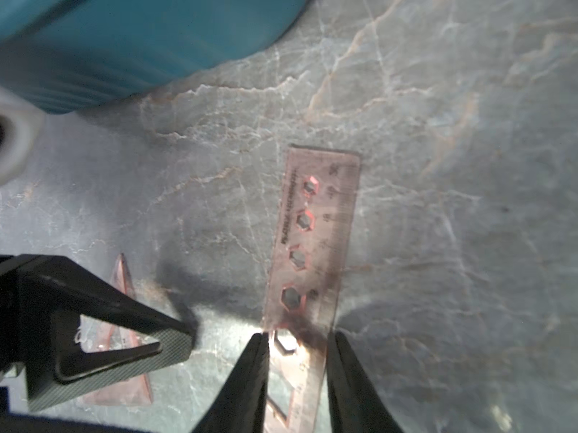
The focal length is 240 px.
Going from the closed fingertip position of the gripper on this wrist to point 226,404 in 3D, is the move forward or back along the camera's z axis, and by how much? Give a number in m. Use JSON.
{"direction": "back", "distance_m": 0.034}

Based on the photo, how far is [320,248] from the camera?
0.325ft

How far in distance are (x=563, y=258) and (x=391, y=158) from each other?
5.5cm

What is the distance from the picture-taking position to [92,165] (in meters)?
0.167

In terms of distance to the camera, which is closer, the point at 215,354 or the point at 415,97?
the point at 415,97

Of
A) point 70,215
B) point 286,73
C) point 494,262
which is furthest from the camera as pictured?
point 70,215

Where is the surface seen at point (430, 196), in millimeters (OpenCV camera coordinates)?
(48, -7, 81)

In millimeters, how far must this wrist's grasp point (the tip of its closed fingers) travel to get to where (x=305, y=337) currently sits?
9

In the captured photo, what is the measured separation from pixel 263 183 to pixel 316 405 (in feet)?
0.299

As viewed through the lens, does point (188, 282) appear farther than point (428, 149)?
Yes

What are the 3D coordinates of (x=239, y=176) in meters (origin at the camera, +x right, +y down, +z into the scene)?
(-0.023, -0.018, 0.115)

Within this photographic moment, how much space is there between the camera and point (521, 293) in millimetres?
72

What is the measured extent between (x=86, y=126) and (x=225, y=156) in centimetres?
12.3

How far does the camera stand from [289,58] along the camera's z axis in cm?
10.0

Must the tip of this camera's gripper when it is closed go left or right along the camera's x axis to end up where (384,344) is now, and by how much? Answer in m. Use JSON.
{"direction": "right", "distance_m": 0.032}

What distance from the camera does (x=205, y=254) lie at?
0.126m

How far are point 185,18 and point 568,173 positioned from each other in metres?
0.129

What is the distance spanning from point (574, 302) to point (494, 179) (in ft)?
0.125

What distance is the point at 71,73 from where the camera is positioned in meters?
0.116

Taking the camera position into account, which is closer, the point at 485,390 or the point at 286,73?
the point at 485,390

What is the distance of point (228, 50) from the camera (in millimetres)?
105

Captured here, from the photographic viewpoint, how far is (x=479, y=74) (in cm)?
7.3

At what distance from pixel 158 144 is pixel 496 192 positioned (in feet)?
0.509

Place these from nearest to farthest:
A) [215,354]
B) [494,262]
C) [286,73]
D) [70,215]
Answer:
[494,262] → [286,73] → [215,354] → [70,215]

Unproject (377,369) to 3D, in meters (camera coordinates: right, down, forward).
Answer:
(0.033, 0.054, 0.092)

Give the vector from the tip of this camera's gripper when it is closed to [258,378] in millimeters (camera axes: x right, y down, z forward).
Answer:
(-12, -3, -21)

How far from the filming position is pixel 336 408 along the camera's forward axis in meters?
0.081
